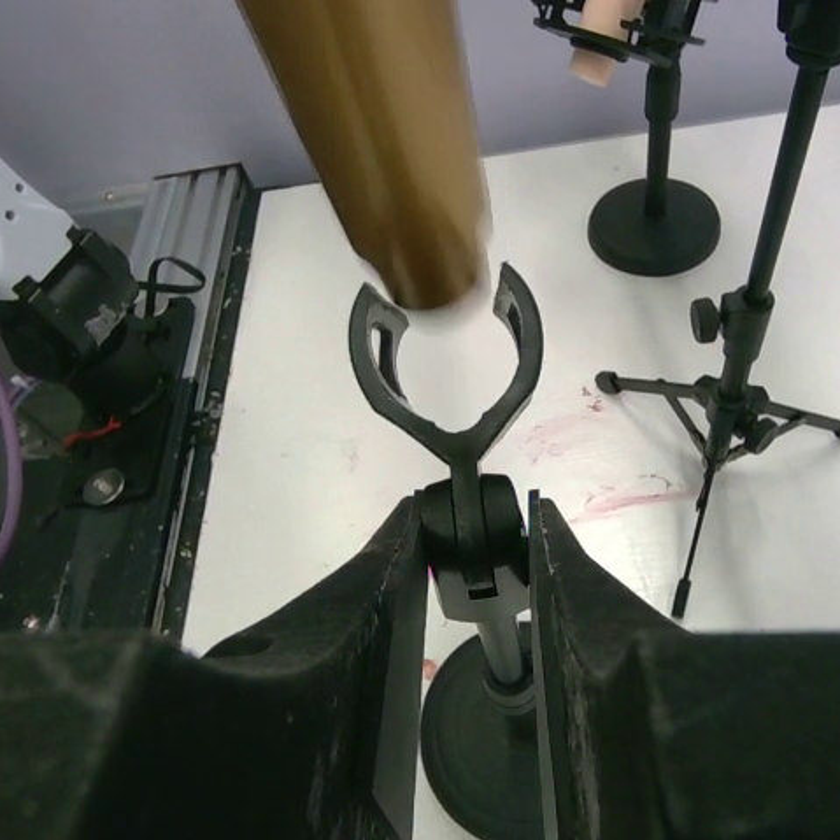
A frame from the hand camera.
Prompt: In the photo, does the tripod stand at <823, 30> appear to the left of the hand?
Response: No.

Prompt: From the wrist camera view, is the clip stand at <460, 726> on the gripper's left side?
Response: Yes.

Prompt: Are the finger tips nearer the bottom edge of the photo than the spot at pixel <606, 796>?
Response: No.

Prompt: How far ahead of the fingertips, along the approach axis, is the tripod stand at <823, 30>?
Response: 0.156 meters.

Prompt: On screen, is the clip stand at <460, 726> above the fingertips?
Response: No.

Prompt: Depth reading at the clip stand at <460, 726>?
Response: 0.376 meters.

